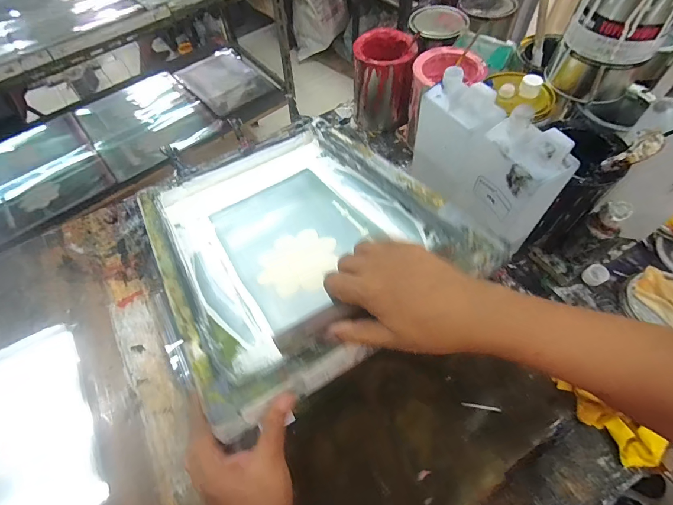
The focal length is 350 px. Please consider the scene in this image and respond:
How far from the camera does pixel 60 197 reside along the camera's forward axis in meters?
1.109

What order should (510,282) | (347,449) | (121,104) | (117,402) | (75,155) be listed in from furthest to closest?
(121,104) → (75,155) → (347,449) → (510,282) → (117,402)

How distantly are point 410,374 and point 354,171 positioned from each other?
351 millimetres

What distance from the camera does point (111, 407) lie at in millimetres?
454

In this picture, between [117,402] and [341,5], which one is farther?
[341,5]

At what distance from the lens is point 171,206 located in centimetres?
58.9

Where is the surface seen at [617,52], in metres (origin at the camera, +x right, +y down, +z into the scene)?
(0.336, -0.239, 0.418)

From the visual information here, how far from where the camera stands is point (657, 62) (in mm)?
566

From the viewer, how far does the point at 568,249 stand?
0.508m

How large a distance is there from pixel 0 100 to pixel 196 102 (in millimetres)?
759

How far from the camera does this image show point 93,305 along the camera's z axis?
1.758ft

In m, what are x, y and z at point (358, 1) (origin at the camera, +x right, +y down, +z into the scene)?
(0.113, -1.310, 1.822)

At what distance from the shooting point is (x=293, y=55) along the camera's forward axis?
7.557 feet

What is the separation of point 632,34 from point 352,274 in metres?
0.426

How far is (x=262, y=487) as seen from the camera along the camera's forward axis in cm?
30.6

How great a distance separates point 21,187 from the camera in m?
1.168

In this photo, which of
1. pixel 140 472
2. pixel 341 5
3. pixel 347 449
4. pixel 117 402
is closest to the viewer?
pixel 140 472

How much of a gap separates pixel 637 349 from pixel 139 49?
290.6 centimetres

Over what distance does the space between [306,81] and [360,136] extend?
1.680 metres

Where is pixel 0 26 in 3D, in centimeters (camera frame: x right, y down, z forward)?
(-89.7, -60.3, 93.4)

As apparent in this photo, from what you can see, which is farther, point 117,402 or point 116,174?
point 116,174

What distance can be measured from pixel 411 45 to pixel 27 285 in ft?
2.446

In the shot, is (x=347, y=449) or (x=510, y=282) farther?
(x=347, y=449)
